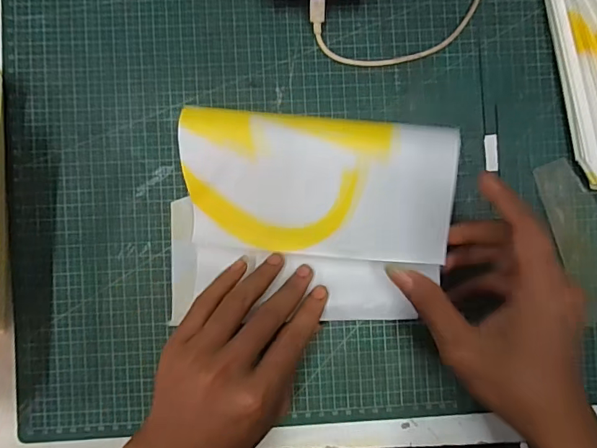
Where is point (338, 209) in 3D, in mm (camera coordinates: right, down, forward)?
(25, -9, 291)

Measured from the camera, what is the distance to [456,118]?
345 millimetres

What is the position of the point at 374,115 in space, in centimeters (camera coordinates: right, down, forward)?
(5.8, -8.2, 34.5)

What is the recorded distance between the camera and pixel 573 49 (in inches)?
13.13

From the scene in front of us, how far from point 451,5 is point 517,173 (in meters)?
0.139

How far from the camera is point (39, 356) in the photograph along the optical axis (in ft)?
1.105

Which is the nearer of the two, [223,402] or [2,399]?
[223,402]

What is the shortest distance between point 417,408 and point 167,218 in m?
0.233

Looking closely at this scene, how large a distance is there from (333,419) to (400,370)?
0.201 feet

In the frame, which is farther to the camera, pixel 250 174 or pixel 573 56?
pixel 573 56

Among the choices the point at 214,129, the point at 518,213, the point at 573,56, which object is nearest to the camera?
the point at 518,213

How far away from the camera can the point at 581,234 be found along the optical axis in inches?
13.52

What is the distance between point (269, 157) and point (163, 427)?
0.594ft

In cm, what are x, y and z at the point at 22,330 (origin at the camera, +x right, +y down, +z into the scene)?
(-20.1, 7.7, 33.8)

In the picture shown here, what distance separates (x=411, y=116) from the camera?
345 mm

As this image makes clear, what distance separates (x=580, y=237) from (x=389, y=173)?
179 millimetres

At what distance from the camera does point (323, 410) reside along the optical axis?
337 millimetres

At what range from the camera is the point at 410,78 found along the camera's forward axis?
13.61 inches

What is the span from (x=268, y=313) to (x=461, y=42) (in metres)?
0.249

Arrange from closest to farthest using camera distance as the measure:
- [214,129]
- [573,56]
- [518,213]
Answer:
[518,213] → [214,129] → [573,56]

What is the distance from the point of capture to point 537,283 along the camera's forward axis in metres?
0.252

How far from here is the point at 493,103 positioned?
347 millimetres

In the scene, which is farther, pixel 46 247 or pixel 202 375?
pixel 46 247
